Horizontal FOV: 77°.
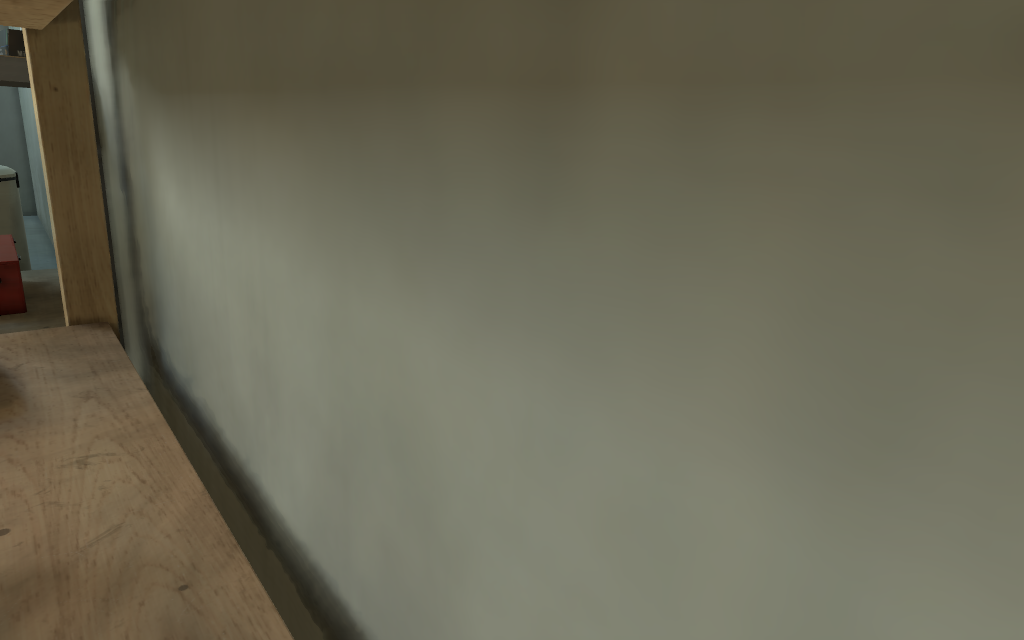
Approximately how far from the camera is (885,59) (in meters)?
0.159

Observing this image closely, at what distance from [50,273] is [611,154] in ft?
7.213

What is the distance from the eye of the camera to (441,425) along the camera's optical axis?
1.163 ft

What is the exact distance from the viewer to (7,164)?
3.280 meters

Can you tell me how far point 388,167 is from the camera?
362 millimetres

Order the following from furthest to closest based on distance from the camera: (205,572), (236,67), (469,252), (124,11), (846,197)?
(124,11), (236,67), (205,572), (469,252), (846,197)

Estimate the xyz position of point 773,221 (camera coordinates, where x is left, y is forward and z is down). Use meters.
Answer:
(-0.076, 0.187, -0.029)

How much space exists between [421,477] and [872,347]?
27.2 centimetres

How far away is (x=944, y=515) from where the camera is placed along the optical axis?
16.2 centimetres

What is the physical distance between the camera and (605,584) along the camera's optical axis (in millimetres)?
266

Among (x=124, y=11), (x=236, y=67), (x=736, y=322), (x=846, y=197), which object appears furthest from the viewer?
(x=124, y=11)

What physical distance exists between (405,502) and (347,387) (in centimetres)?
9.5

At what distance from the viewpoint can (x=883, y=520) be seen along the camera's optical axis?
17.4cm

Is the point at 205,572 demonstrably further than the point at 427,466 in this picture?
Yes

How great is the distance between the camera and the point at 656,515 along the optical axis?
0.783ft

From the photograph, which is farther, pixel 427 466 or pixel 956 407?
pixel 427 466

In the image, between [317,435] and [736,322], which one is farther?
[317,435]

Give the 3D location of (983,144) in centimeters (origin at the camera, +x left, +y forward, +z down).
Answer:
(-10.7, 14.5, -4.0)

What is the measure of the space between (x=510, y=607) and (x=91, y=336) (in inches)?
37.63

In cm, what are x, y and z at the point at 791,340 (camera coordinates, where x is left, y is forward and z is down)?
(-8.2, 18.8, 0.6)

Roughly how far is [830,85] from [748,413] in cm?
9.7

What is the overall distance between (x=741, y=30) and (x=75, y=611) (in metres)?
0.556

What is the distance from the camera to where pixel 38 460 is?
0.654 meters
